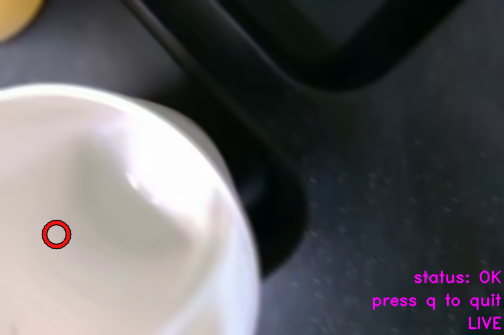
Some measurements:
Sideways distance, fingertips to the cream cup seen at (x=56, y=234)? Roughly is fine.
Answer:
54 mm to the left.
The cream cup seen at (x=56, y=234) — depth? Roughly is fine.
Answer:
151 mm.
